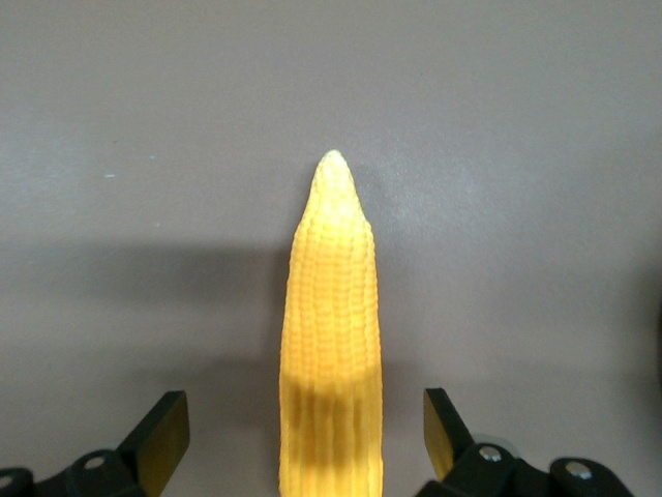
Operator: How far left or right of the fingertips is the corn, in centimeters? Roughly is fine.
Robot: 1 to the right
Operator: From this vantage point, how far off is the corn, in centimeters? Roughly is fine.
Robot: 17
